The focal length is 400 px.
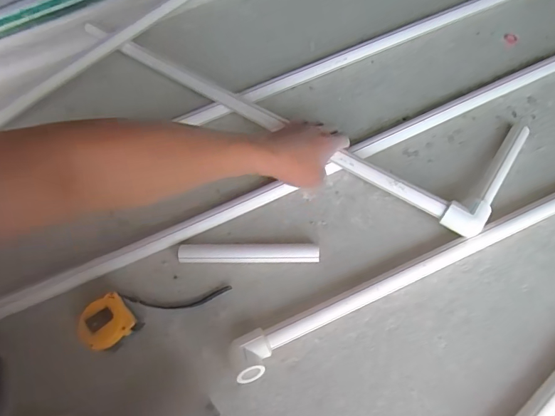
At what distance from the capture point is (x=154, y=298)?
1.817 feet

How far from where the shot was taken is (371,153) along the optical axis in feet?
2.018

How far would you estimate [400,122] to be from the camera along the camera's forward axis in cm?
65.2

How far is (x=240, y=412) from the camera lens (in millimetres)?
489

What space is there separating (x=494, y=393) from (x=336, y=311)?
0.207m

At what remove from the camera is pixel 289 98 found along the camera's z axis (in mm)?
716

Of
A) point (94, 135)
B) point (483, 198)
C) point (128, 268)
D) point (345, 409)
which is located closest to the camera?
point (94, 135)

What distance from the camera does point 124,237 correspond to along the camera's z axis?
2.046 ft

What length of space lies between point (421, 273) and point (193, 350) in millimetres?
314

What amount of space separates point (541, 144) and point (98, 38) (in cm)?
78.3

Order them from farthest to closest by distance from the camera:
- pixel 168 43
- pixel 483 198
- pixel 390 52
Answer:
pixel 168 43, pixel 390 52, pixel 483 198

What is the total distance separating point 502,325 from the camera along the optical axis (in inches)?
19.99

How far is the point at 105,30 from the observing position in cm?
75.3

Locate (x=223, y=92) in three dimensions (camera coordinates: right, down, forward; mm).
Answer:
(-92, -195, 678)

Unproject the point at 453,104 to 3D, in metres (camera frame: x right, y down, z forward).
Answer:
(0.281, -0.165, 0.637)

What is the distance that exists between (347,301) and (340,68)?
421 mm

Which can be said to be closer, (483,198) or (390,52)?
(483,198)

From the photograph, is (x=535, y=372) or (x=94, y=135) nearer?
(x=94, y=135)

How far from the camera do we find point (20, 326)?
548 millimetres

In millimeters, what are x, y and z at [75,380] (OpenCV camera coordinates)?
(-266, 228, 527)

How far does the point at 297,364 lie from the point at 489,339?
0.802 feet

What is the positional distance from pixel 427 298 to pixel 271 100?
417mm

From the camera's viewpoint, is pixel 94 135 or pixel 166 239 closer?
pixel 94 135
